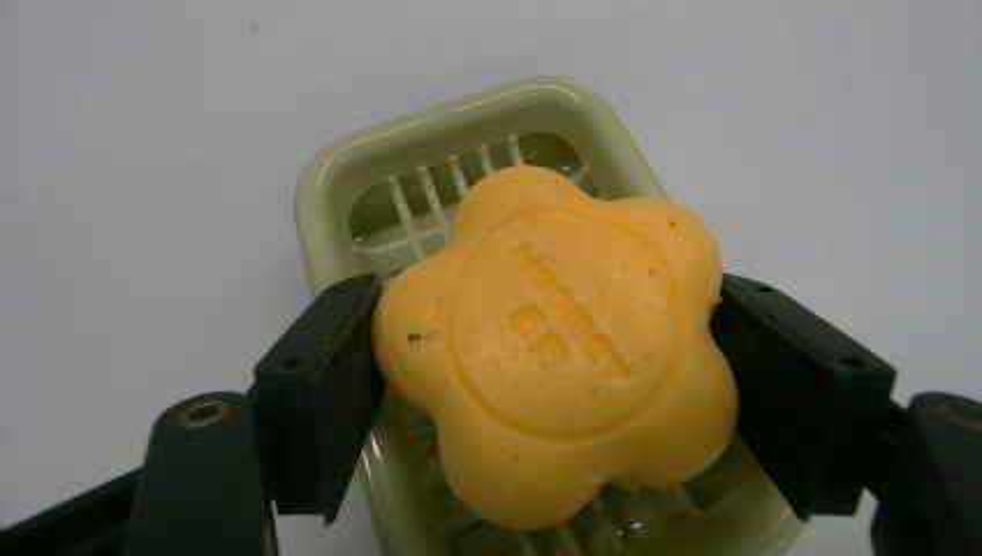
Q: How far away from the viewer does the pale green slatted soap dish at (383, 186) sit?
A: About 13.2 cm.
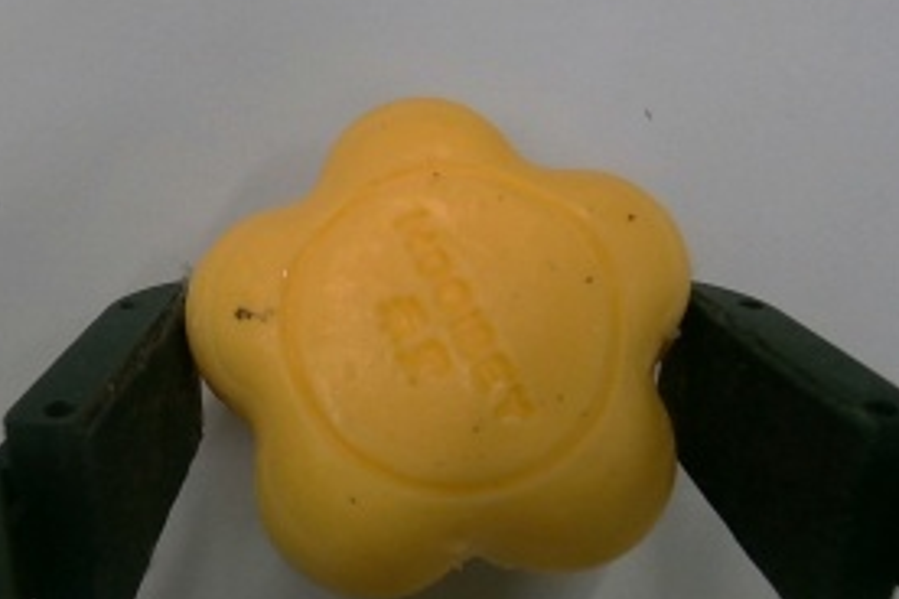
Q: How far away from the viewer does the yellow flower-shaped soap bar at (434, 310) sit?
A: About 8.4 cm.
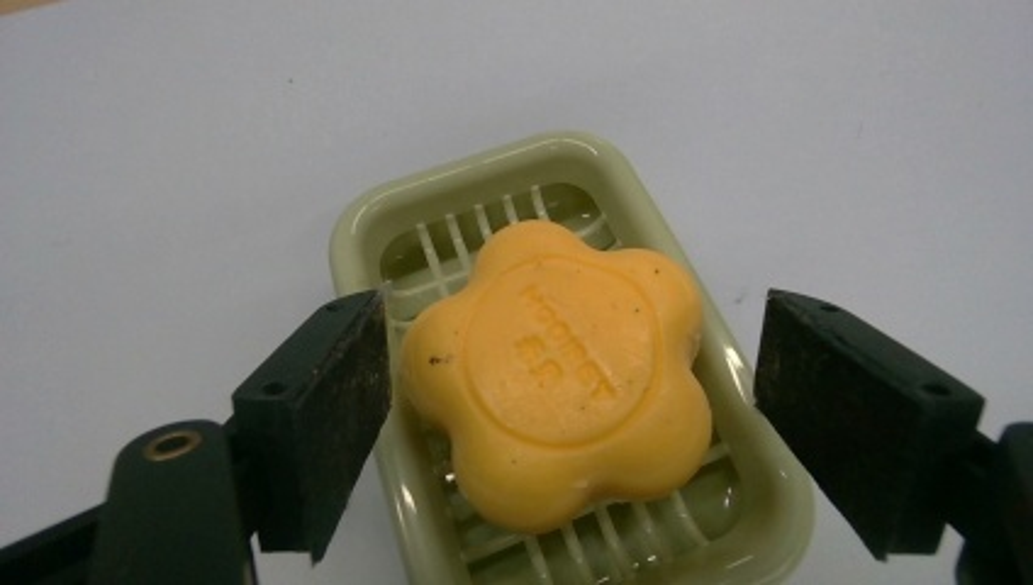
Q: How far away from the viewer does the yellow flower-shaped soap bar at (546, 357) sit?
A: About 9.3 cm.
